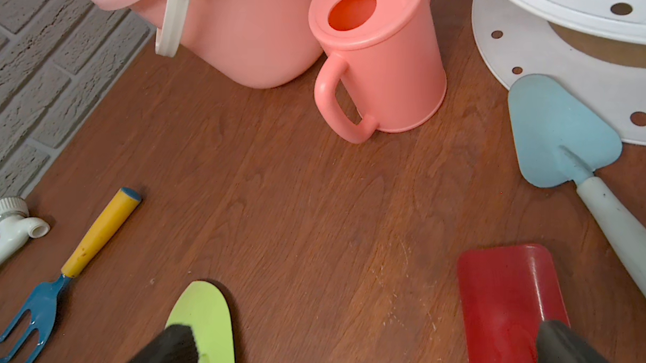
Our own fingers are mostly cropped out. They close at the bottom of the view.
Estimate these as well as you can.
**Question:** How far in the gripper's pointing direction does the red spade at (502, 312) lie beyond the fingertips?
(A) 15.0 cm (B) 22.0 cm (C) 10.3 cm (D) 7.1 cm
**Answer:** C

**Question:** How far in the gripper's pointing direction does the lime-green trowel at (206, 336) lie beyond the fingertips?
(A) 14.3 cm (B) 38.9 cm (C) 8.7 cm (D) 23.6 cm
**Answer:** A

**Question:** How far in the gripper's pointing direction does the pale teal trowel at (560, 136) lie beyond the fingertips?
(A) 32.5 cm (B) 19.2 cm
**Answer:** B

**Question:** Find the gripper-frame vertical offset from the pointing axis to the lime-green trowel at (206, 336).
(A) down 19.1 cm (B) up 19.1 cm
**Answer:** A

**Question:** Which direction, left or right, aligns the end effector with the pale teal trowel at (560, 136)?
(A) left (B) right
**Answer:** B

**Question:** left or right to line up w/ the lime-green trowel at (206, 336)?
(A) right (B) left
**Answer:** B

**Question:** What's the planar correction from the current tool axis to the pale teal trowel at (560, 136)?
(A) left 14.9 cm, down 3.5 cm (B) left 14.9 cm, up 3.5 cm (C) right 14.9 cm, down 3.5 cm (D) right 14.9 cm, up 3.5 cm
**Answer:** C

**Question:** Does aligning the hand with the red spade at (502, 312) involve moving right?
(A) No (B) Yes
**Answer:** B

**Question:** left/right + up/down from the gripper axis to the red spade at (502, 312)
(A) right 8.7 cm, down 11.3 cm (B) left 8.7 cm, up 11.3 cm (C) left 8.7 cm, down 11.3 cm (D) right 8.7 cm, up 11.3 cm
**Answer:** A

